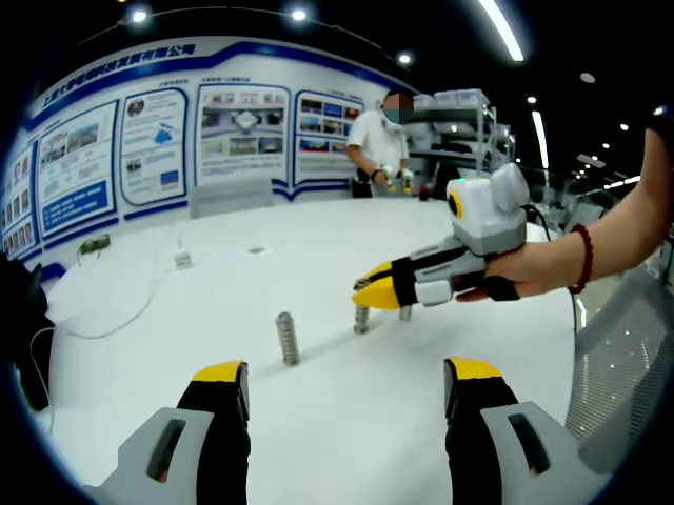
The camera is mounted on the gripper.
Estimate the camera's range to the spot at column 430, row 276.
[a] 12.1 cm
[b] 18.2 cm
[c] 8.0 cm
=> [b]
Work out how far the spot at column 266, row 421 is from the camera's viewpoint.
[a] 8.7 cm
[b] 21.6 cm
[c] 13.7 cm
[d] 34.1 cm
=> [c]
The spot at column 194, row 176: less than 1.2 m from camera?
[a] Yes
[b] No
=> [b]
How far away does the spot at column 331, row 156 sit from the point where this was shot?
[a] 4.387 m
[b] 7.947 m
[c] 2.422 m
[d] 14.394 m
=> [c]
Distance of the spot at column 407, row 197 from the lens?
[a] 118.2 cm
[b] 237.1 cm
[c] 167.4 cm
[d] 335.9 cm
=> [c]
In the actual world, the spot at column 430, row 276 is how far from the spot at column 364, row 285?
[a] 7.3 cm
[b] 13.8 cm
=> [a]
